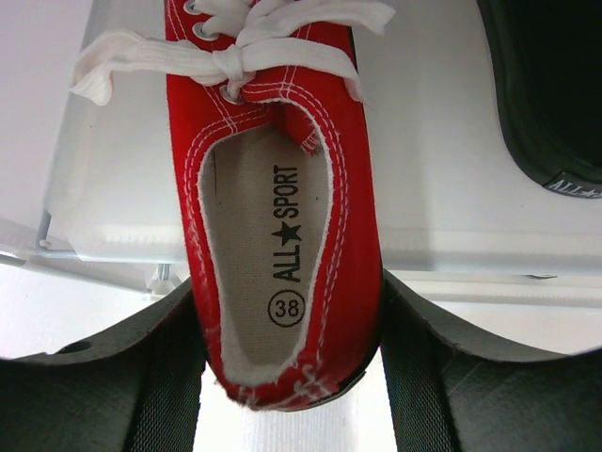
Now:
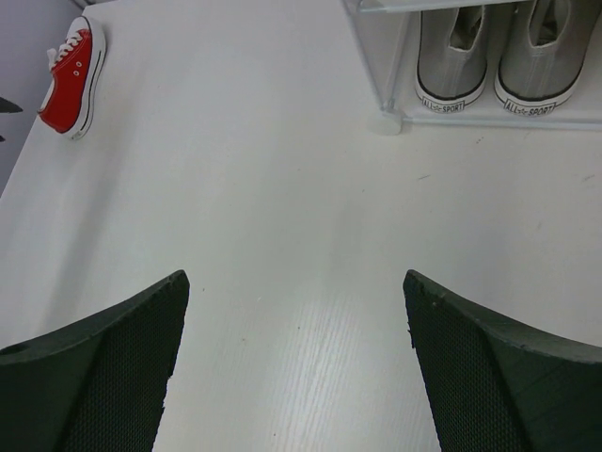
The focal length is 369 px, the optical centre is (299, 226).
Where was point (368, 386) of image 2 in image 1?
out of view
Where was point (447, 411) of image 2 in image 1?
on the gripper
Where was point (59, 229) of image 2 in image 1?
out of view
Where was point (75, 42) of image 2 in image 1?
out of view
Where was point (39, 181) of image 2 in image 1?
out of view
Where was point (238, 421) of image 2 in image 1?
out of view
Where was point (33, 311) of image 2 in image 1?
out of view
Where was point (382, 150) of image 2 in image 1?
hidden
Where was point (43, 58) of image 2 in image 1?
out of view
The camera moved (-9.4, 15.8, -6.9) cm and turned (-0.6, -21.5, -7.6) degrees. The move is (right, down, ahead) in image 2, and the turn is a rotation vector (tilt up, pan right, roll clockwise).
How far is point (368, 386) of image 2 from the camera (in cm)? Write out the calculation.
In image 1: out of view, so can't triangulate
Estimated depth ≈ 33.9 cm
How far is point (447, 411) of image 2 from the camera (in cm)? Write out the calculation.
In image 1: it moves with the camera, so can't triangulate
Estimated depth ≈ 10.5 cm
